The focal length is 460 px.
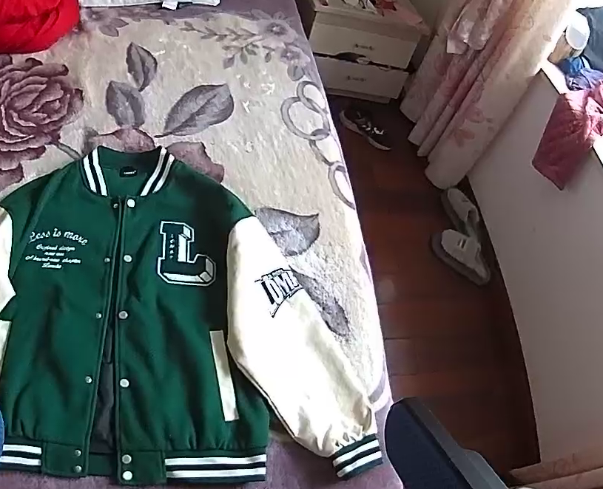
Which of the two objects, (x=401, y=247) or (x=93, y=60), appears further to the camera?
(x=401, y=247)

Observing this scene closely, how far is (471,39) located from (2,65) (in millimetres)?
1553

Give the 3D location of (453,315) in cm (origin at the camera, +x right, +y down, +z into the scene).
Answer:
(58.2, 25.3, 166.5)

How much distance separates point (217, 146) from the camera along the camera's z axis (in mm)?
1034

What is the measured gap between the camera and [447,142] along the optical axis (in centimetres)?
184.9

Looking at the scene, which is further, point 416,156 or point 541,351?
point 416,156

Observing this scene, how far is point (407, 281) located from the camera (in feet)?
5.542

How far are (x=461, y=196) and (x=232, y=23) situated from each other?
3.911 ft

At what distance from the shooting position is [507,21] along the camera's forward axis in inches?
55.36

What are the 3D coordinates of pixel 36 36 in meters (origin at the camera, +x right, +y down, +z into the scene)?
(-0.718, -0.617, 1.064)

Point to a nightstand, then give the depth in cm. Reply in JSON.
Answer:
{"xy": [359, 40], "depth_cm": 174.1}

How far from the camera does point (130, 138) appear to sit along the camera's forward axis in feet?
3.225

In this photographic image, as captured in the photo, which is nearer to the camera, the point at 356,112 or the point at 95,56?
the point at 95,56

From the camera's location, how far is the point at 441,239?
1.791 m

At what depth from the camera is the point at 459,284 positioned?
1752 mm

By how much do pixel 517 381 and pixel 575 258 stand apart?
0.517m

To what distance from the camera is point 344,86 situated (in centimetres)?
200.5

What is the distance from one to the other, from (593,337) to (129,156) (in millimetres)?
1440
